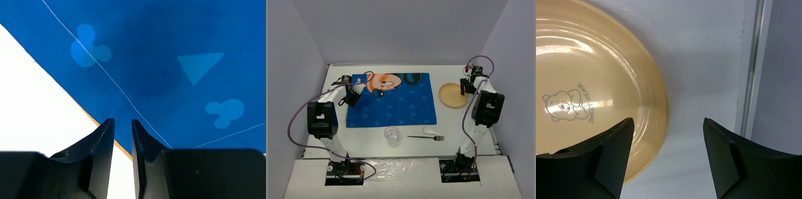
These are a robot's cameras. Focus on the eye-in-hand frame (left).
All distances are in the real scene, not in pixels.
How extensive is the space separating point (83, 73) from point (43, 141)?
0.121 m

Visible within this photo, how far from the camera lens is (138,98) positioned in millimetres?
171

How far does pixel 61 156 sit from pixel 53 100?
5.15 inches

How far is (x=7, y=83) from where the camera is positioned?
0.179m

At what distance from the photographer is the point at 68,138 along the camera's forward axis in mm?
216

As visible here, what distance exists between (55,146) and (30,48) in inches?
5.08

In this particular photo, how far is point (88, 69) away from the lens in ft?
0.522

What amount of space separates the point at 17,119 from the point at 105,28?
6.20 inches

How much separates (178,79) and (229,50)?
1.77 inches

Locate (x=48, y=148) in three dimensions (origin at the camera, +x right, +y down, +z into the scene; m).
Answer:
(-0.113, 0.065, 0.229)

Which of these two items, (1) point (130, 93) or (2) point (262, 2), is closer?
(2) point (262, 2)

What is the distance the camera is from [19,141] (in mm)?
228

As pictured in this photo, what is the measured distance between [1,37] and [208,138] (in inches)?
8.83

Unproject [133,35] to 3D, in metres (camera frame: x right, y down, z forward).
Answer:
(0.000, -0.050, 0.140)

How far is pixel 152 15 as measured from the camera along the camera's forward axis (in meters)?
0.131

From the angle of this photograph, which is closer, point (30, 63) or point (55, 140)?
point (30, 63)

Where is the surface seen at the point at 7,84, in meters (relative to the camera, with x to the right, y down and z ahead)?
(-0.131, -0.016, 0.180)

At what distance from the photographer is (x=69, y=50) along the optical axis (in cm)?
15.1

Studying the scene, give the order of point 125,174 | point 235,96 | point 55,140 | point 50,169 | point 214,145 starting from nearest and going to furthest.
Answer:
1. point 50,169
2. point 235,96
3. point 214,145
4. point 55,140
5. point 125,174

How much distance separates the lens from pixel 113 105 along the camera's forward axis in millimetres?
178

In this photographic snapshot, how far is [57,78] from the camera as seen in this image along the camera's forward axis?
166mm

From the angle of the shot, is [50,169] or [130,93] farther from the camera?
[130,93]

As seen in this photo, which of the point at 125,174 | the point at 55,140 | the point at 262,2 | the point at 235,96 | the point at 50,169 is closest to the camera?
the point at 50,169
